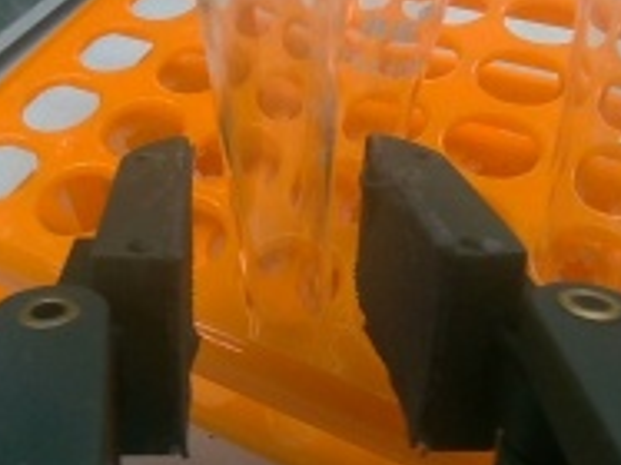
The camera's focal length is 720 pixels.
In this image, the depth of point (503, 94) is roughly six inches.
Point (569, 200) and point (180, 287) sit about three inches from each other.
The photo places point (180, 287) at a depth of three inches.
